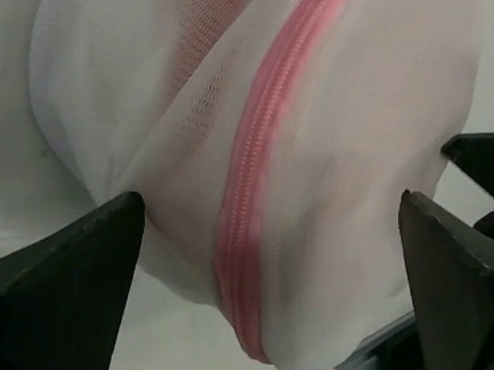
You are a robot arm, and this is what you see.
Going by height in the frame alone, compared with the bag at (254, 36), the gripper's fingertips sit lower.
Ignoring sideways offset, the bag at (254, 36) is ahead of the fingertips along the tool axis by 1.4 centimetres.
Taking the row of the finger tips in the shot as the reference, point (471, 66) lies above it.
